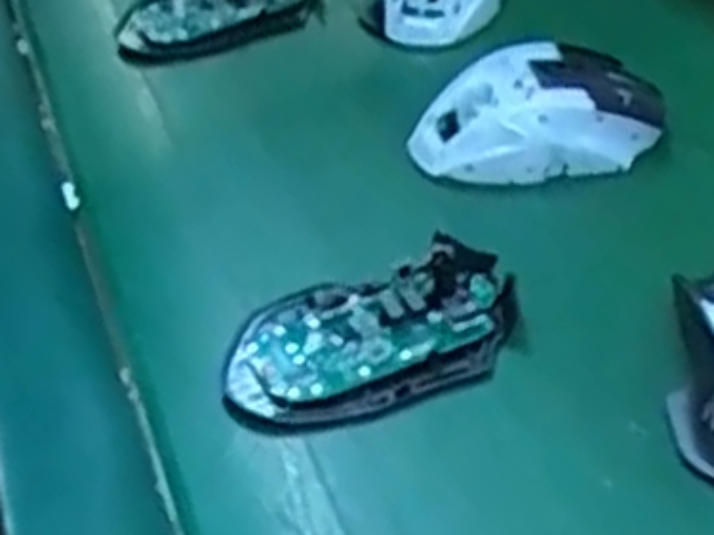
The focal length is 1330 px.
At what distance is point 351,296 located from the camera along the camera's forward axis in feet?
1.707

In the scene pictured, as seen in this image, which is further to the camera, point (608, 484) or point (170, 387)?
point (170, 387)

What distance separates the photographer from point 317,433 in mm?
482

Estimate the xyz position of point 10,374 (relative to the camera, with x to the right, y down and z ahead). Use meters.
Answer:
(-0.133, 0.041, 0.514)

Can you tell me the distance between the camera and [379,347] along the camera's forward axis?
504 mm

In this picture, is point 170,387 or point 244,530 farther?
point 170,387

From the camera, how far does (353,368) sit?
1.634 ft

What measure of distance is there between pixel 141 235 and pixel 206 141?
75mm

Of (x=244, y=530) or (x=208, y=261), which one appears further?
(x=208, y=261)

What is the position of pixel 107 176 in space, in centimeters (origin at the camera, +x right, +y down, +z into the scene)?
(-11.6, -4.3, 62.6)

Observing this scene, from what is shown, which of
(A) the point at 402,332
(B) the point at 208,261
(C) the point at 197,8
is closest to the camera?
(A) the point at 402,332

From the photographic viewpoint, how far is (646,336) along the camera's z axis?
49.6 cm

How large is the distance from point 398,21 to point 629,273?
9.07 inches

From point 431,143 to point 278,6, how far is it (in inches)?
6.64

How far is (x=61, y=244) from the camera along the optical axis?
0.590 m

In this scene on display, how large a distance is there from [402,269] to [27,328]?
0.151 meters

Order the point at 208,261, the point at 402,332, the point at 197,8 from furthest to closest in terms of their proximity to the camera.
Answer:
the point at 197,8 > the point at 208,261 > the point at 402,332

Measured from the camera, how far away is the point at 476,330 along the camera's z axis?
20.02 inches

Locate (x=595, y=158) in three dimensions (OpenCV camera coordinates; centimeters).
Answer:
(10.6, -4.8, 58.7)

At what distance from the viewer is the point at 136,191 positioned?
24.29 inches

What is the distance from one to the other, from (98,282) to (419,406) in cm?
16.0

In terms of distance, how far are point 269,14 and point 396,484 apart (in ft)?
1.118

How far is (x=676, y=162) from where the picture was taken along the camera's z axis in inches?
23.39
